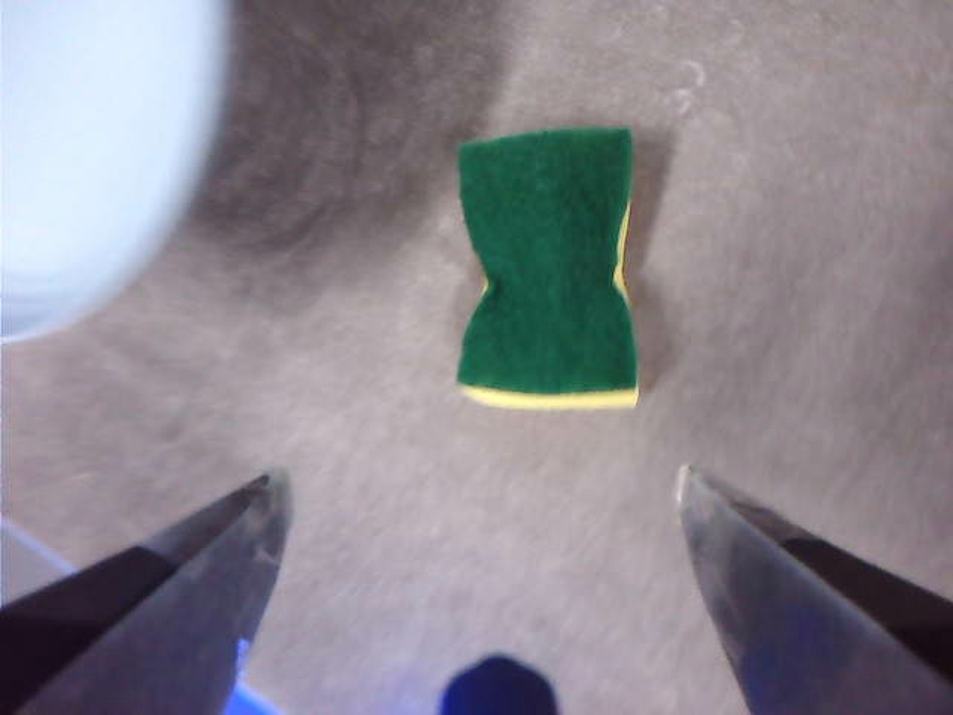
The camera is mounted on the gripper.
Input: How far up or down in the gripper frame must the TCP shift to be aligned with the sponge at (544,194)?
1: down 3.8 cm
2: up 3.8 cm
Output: 2
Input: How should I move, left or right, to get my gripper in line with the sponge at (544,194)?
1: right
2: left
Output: 1
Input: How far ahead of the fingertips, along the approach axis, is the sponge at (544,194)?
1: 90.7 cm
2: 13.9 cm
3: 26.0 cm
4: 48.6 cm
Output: 2
